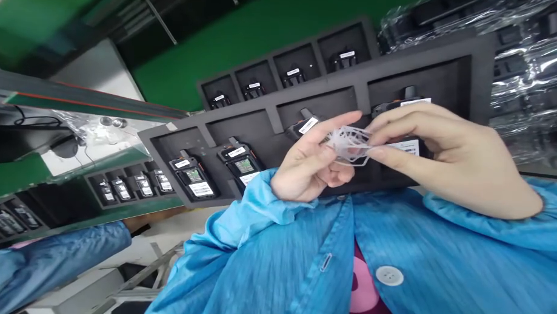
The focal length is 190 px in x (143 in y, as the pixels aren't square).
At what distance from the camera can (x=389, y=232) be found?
19.3 centimetres

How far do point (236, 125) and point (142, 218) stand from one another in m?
1.452

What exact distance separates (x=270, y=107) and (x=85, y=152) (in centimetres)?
96.0

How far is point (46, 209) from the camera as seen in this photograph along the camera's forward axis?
2.194 feet

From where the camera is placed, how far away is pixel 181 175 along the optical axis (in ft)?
1.138

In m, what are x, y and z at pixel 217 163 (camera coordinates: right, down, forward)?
(-0.116, 0.017, 0.348)

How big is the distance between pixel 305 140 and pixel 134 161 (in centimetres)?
77.1

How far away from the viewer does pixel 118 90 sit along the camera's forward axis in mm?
669

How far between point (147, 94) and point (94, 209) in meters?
0.730

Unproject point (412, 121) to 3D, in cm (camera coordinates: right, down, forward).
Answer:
(9.7, -3.4, 15.5)

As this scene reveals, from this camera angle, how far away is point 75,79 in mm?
701

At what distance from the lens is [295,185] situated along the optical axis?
20.1 centimetres

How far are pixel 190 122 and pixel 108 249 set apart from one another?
48.75 inches

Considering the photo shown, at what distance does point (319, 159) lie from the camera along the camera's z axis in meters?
0.170

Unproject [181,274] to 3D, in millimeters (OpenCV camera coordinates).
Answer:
(-110, 175, 191)

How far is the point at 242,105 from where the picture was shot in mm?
280

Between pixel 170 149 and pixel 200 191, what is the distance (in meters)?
0.122

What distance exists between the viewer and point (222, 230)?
26.3cm
